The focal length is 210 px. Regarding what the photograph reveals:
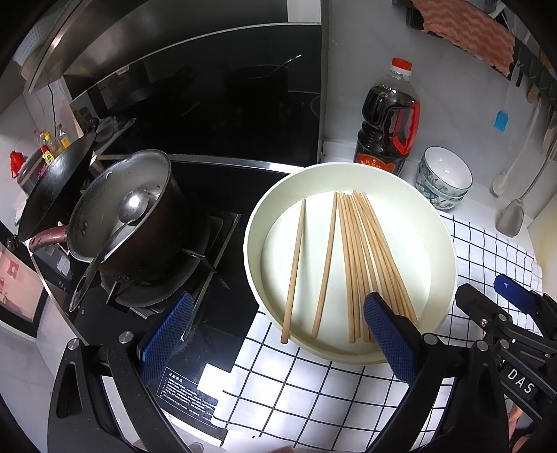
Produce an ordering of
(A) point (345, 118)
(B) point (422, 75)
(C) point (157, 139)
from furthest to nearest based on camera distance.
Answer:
1. (C) point (157, 139)
2. (A) point (345, 118)
3. (B) point (422, 75)

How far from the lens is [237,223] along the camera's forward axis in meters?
0.36

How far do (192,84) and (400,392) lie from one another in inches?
24.30

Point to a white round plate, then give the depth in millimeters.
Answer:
(444, 244), 242 millimeters

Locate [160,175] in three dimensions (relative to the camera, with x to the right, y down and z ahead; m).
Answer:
(-0.185, -0.091, 0.288)

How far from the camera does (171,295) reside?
250mm

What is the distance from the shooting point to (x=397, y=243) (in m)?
0.30

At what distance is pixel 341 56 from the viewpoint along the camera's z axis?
273 millimetres

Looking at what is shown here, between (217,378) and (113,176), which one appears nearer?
(217,378)

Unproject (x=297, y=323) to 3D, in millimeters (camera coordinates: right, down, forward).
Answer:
(22, 110, 245)

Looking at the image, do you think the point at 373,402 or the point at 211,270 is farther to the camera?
the point at 211,270

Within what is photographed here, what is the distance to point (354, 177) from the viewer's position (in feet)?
1.08

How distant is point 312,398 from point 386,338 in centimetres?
20.4

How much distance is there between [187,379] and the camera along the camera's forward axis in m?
0.22

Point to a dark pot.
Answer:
[139,216]

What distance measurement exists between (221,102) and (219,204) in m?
0.20

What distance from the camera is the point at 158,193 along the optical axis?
1.024 ft

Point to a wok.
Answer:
(52, 195)

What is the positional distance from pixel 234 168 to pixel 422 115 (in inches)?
16.35

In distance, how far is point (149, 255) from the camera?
0.22 metres
